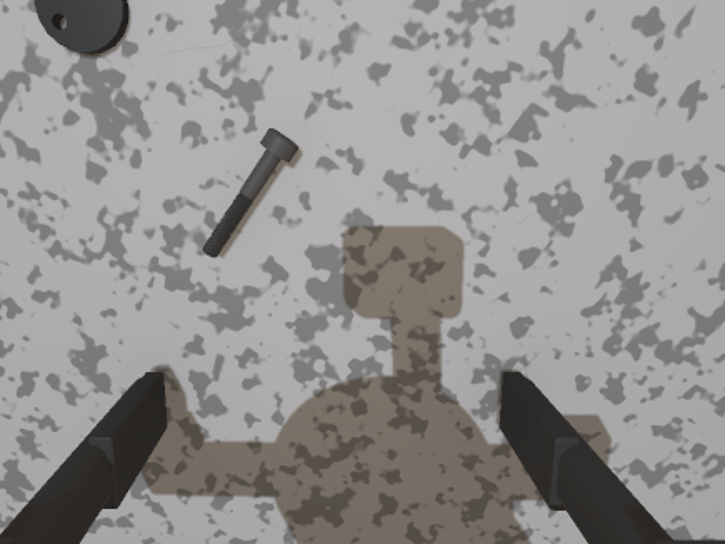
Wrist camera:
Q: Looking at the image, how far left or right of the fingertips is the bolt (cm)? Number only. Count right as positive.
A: -2.2
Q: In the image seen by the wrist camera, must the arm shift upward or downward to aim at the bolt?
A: up
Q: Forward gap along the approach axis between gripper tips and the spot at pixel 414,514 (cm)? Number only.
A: 0.6
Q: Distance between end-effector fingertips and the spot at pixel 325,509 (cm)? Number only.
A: 4.7
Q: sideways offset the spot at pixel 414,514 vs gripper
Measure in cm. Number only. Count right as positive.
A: 2.8
